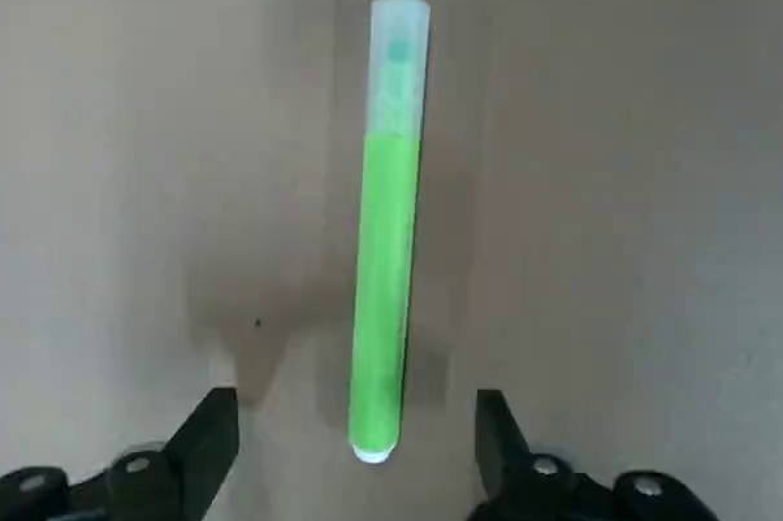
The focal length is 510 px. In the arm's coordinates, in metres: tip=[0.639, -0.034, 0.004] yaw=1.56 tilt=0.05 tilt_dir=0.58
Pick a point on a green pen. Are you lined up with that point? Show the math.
Green pen: pixel (385, 226)
Spot straight below the gripper: (359, 404)
Error right in the image ≈ 0.008 m
Error up in the image ≈ 0.055 m
Image right, in the arm's axes = (cos(yaw), sin(yaw)) = (cos(1.56), sin(1.56)) = (0.011, 1.000)
Image up, in the arm's axes = (-sin(yaw), cos(yaw)) = (-1.000, 0.011)
Move = error right × image right + error up × image up = 0.008 × (0.011, 1.000) + 0.055 × (-1.000, 0.011) = (-0.055, 0.009) m
Target = tip + move = (0.639, -0.034) + (-0.055, 0.009) = (0.584, -0.025) m
Distance to move = √((-0.055)² + 0.009²) = 0.056 m
Lined up (within 0.02 m)? 0.056 ≥ 0.02, so no
